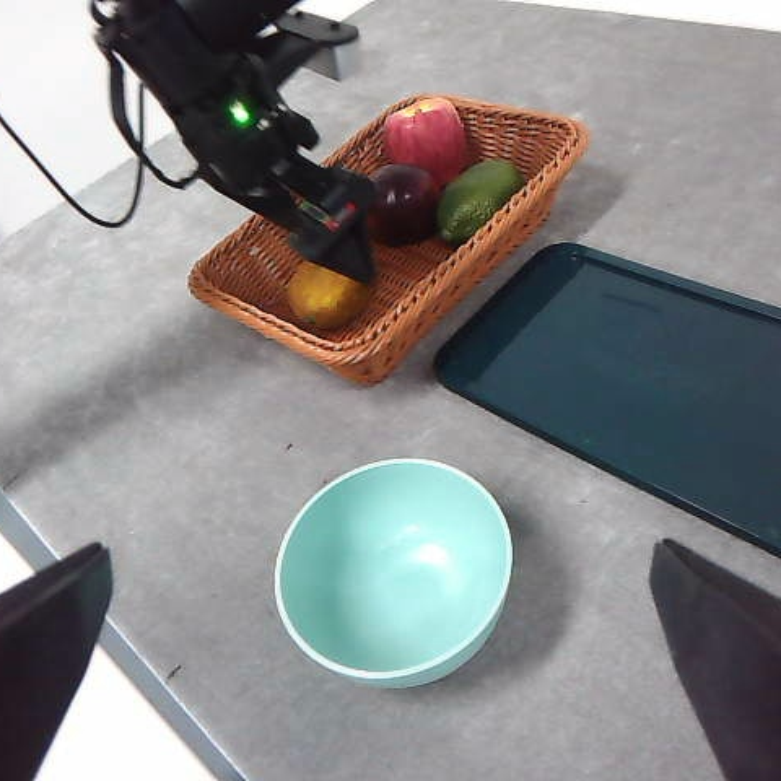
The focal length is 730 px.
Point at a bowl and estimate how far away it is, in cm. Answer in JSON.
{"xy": [394, 562], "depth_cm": 41.5}
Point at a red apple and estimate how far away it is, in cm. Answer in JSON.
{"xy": [423, 134], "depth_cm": 58.8}
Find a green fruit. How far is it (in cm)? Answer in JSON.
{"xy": [482, 191], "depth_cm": 53.8}
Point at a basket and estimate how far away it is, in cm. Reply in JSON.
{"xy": [243, 277], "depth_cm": 58.8}
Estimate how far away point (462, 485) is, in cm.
38.7
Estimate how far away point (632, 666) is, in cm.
35.7
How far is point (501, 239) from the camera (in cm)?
52.6
